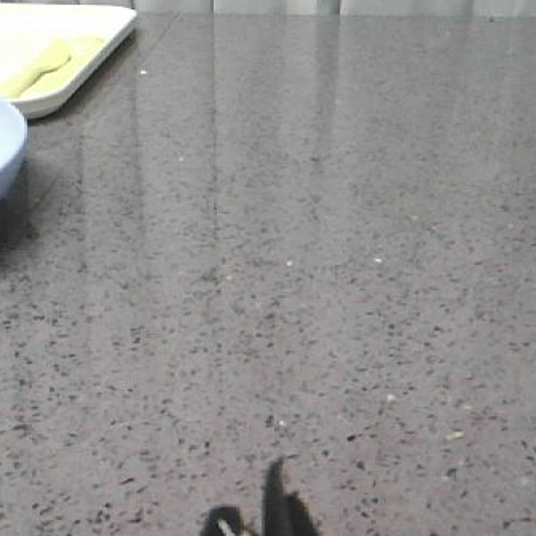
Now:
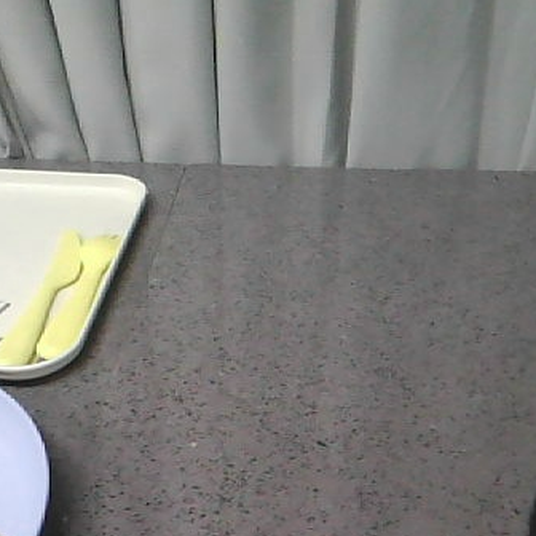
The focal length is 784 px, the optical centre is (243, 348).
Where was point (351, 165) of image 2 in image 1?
[346, 13]
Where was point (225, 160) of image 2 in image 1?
[218, 10]
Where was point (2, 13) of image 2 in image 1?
out of view
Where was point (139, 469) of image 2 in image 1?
[124, 173]
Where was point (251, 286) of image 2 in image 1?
[243, 76]
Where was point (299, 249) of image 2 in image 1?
[292, 57]
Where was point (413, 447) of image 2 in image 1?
[410, 160]
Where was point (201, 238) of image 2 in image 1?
[193, 51]
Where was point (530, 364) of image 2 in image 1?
[529, 116]
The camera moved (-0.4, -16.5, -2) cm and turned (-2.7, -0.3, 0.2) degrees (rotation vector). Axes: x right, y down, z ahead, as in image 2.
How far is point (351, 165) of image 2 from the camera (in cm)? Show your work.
In image 1: (346, 13)
Lens distortion: small
Without the rotation = (346, 13) rotated by (2.7, 0.3, -0.2) degrees = (351, -32)
Parallax in y = -32 - 165 = -197 px
Pixels from centre = -32 - 348 = -380 px
Depth = (focal length × move down - pixels from centre × move ahead) / parallax = (784 × (-16.5) - (-380) × (-2)) / (-197) = (-12936 - 760) / (-197) = -13696 / (-197) = 69.5 cm
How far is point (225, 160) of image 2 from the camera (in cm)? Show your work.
In image 1: (218, 10)
Lens distortion: small
Without the rotation = (218, 10) rotated by (2.7, 0.3, -0.2) degrees = (220, -35)
Parallax in y = -35 - 160 = -195 px
Pixels from centre = -35 - 348 = -383 px
Depth = (focal length × move down - pixels from centre × move ahead) / parallax = (784 × (-16.5) - (-383) × (-2)) / (-195) = (-12936 - 766) / (-195) = -13702 / (-195) = 70.3 cm
